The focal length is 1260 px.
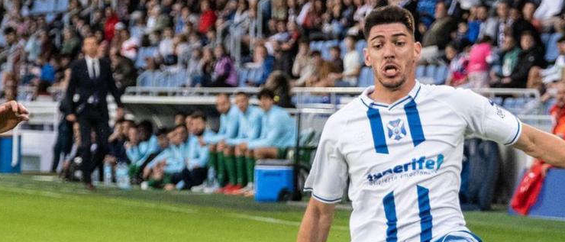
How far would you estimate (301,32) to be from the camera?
77.7 ft

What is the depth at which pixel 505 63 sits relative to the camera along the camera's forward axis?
19.0 meters

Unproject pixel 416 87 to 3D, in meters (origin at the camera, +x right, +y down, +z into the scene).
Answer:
(0.54, -0.14, 5.15)

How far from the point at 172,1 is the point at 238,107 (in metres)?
10.4

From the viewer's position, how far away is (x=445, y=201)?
16.2 ft

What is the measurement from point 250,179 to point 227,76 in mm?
4381

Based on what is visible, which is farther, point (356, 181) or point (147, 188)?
point (147, 188)

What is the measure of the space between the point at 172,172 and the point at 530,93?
5.98 metres

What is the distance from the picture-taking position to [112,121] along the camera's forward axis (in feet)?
81.0

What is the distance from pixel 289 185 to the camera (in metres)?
17.6

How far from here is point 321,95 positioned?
2121cm

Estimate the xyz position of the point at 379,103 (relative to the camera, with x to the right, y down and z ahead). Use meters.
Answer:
(0.39, -0.07, 5.13)

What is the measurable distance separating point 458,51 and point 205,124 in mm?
4360

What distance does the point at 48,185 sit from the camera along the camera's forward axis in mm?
20768

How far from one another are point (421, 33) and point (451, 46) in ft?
5.09

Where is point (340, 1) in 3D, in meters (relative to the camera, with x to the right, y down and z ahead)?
(1.08, -2.22, 23.68)

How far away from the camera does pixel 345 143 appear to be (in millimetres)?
5107

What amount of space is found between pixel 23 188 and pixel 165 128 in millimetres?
3076

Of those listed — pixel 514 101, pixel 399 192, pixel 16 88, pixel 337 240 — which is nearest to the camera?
pixel 399 192

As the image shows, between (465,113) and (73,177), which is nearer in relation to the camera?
(465,113)

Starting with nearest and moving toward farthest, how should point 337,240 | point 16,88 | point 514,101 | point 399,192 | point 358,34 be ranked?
point 399,192, point 337,240, point 514,101, point 358,34, point 16,88

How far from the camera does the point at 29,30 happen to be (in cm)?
3413

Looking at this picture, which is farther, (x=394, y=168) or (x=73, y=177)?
(x=73, y=177)
